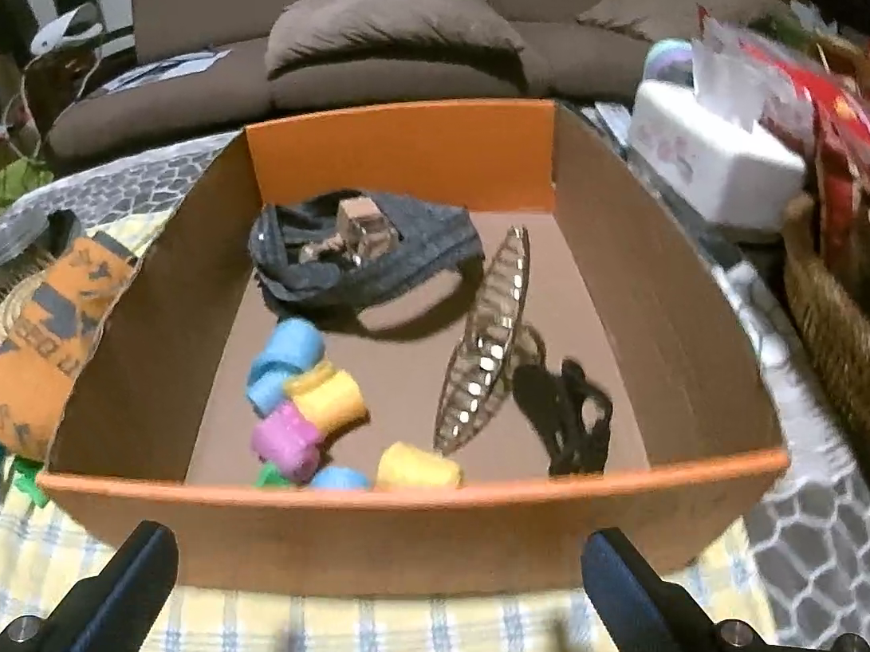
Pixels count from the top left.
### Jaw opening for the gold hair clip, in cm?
around 2.8 cm

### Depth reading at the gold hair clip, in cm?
around 24.5 cm

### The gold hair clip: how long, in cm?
around 11.6 cm

